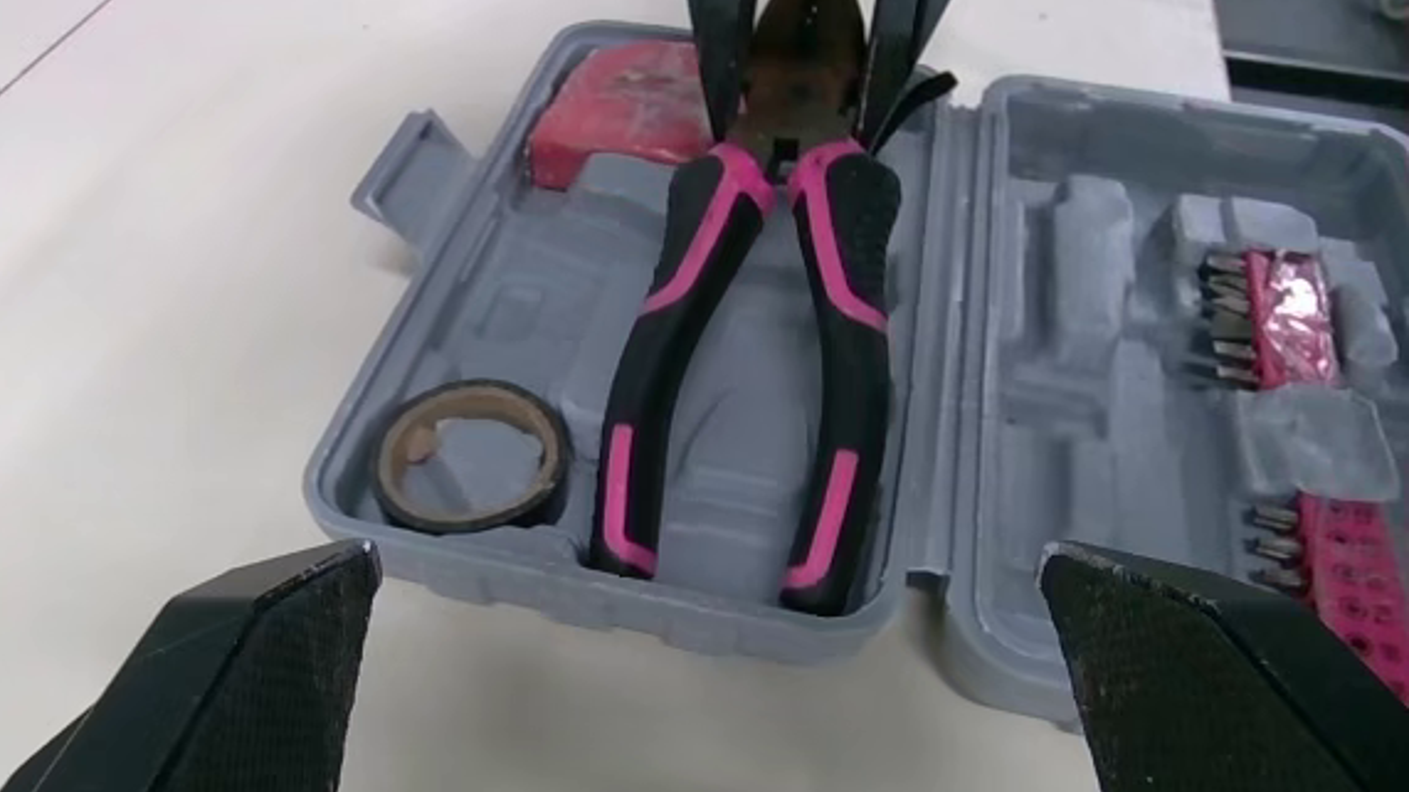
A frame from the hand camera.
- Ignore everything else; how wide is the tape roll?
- 1.6 inches
